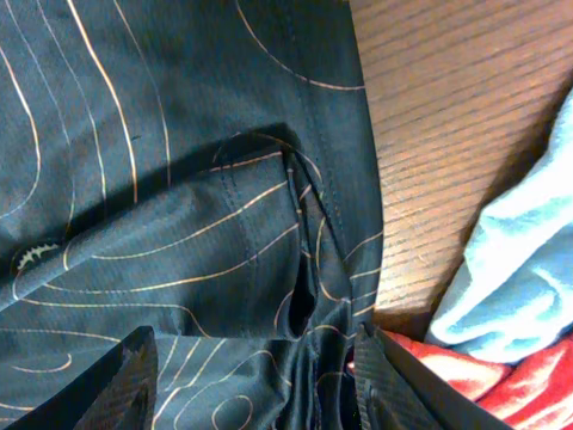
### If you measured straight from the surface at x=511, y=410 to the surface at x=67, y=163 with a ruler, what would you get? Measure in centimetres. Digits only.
18.9

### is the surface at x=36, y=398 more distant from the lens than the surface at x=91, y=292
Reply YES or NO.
YES

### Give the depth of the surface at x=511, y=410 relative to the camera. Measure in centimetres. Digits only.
15.9

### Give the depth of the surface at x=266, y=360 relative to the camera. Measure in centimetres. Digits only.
16.5

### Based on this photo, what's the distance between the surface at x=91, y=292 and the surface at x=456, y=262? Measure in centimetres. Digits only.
14.1

